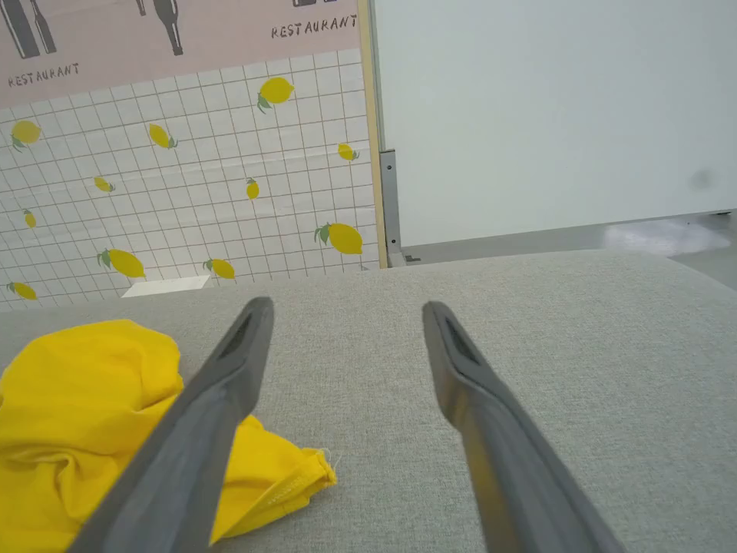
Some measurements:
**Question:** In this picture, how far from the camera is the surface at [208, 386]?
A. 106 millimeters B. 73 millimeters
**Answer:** B.

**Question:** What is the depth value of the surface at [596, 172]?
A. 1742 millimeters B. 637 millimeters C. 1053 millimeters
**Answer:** C.

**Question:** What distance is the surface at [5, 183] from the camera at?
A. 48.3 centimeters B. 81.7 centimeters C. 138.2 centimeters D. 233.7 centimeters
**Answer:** B.

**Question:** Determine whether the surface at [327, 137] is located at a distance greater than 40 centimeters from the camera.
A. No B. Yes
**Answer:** B.

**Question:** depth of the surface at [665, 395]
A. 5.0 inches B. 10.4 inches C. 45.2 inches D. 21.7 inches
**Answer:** B.

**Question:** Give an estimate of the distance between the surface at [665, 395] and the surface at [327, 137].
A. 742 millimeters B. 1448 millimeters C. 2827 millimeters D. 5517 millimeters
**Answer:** A.

